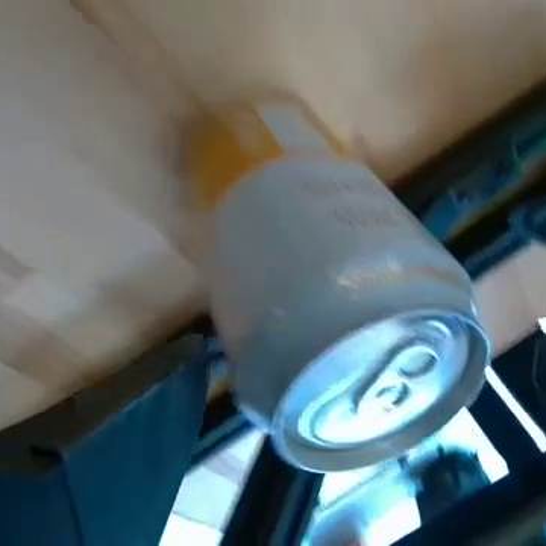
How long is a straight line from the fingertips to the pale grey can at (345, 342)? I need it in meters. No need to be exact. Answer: approx. 0.01 meters
